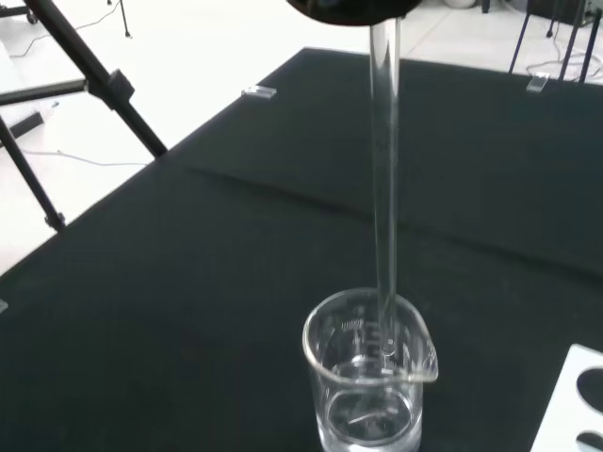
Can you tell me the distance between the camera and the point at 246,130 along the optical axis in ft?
2.295

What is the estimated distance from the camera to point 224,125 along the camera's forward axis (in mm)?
714

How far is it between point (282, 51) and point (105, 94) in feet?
7.238

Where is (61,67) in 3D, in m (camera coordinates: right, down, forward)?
(-1.162, -0.768, 2.786)

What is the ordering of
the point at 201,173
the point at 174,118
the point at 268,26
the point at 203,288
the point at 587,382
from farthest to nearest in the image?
1. the point at 268,26
2. the point at 174,118
3. the point at 201,173
4. the point at 203,288
5. the point at 587,382

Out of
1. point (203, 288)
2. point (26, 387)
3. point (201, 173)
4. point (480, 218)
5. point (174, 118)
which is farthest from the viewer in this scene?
point (174, 118)

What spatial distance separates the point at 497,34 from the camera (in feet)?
8.854

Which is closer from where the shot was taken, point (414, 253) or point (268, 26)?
point (414, 253)

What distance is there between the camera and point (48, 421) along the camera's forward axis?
0.406m

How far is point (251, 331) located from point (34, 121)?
2232mm

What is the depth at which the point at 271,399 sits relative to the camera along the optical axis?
40.1 cm

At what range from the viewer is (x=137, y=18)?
3309mm

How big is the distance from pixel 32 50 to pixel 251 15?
1.152 meters

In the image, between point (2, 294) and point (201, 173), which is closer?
point (2, 294)

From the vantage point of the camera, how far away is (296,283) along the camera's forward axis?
0.486 metres

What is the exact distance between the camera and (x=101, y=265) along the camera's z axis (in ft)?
1.740

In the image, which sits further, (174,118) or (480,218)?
(174,118)

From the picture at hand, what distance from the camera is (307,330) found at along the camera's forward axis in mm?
320

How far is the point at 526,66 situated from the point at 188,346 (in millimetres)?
2329

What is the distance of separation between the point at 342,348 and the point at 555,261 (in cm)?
22.4

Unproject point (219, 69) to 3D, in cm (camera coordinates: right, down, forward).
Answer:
(-39.1, -72.7, 265.2)

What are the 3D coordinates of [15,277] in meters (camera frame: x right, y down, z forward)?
(-0.263, 0.046, 0.530)

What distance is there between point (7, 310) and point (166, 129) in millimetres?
1837
